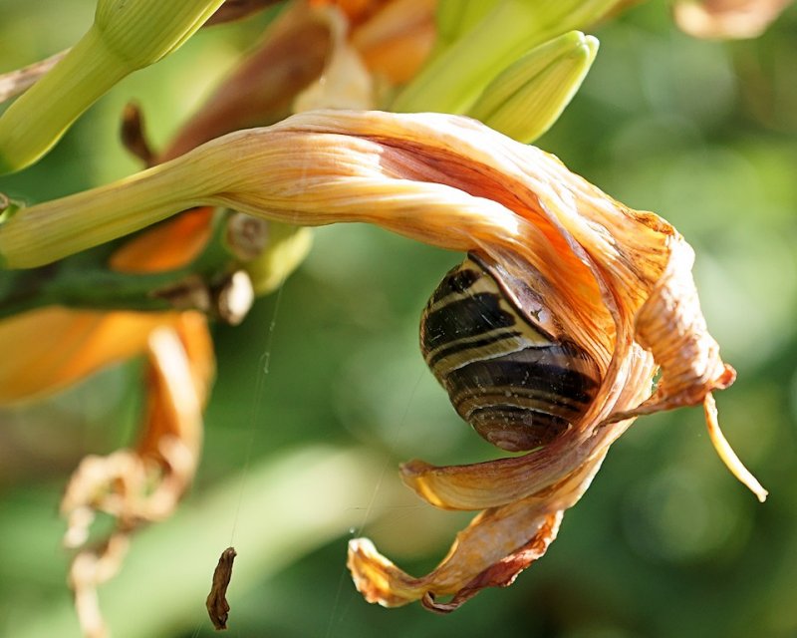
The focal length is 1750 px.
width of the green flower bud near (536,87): 0.8 centimeters
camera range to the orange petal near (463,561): 18.7 centimeters
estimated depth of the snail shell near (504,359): 18.4 centimeters
